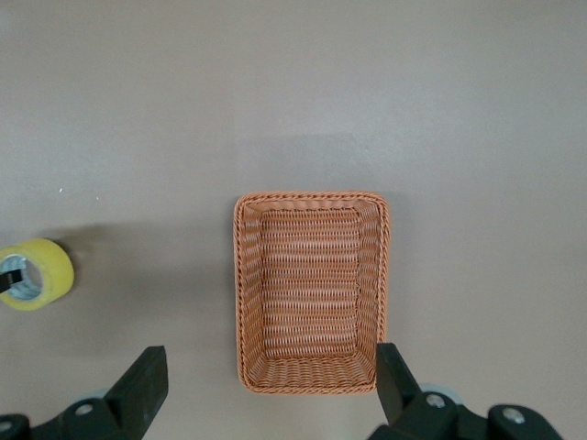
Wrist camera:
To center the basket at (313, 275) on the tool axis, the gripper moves 4.5 cm to the right and 8.4 cm down.
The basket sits 61.0 cm from the camera.
